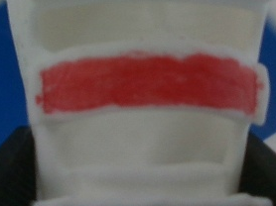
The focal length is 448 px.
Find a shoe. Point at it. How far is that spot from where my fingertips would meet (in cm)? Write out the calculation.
Where the fingertips would meet: pixel (126, 166), depth ~ 11.9 cm
Shoe: pixel (140, 44), depth ~ 8.2 cm
Forward = object depth - fingertip depth = 8.2 - 11.9 = -3.7 cm
Right of the fingertips ~ 0.0 cm
Down from the fingertips ~ -3.2 cm
Straight-line distance = sqrt(forward**2 + right**2 + down**2) = sqrt((-3.7)**2 + 0.0**2 + (-3.2)**2) = 4.9 cm
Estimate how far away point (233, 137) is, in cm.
11.0
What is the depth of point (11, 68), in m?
0.163
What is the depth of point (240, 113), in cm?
14.8
